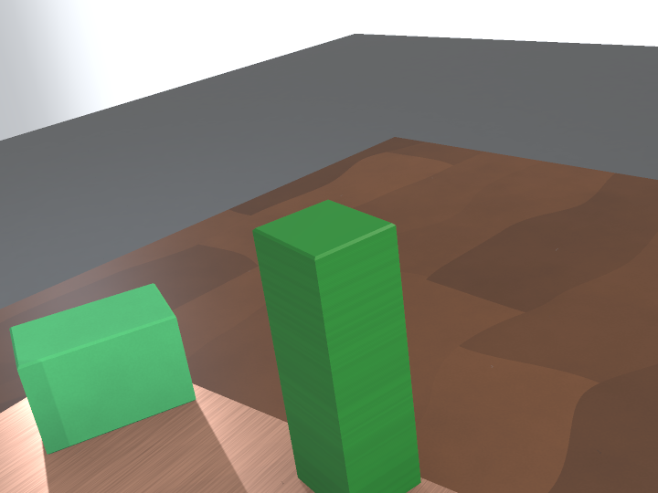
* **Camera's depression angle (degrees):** 25
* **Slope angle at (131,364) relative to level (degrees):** 90
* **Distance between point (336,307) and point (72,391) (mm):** 144
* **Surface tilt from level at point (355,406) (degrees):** 90
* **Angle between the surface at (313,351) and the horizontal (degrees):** 90
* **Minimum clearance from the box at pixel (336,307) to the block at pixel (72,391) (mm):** 75
